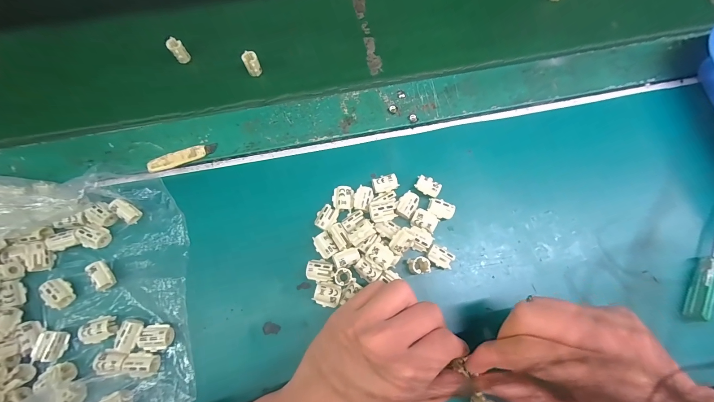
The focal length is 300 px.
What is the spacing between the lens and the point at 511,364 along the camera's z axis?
0.620ft

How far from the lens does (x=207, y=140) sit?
11.36 inches

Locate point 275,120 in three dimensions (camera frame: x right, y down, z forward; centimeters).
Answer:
(-8.1, -8.0, 29.8)

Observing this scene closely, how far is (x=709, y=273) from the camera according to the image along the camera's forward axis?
0.259m

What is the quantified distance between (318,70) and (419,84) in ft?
0.358

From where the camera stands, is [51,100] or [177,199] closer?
[177,199]

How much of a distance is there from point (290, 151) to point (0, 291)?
0.809 ft

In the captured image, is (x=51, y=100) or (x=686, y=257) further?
(x=51, y=100)

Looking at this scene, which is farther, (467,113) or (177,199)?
(467,113)

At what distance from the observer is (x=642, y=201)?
0.292 m

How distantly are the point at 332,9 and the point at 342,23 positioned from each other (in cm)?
1.9

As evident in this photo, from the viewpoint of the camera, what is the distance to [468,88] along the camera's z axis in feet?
1.021

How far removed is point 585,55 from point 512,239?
0.729ft

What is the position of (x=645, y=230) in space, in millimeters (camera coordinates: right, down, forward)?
(273, 28, 285)

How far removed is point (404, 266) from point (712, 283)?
0.856 ft

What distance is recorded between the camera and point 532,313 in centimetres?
19.4

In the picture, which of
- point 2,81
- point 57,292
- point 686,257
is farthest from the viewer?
point 2,81

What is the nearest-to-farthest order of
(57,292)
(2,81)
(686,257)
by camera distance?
(57,292), (686,257), (2,81)

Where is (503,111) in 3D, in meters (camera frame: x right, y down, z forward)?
(0.151, -0.092, 0.310)

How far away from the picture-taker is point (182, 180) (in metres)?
0.264

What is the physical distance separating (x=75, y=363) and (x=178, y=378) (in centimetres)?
8.1

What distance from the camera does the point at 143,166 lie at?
27.6 cm

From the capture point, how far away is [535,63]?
1.049ft
